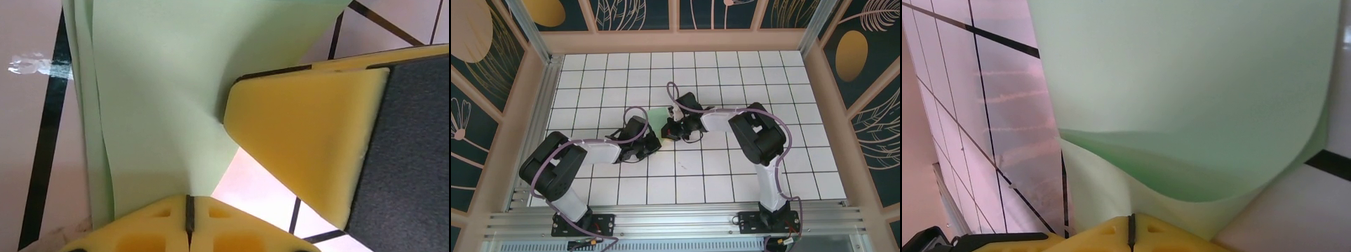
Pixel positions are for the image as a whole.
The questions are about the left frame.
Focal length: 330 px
forward distance from fingertips along the gripper's pointing direction to the paper at x=195, y=49 ... 1.3 centimetres
Hand cam up/down from the gripper's centerline for the paper at x=195, y=49 ... up
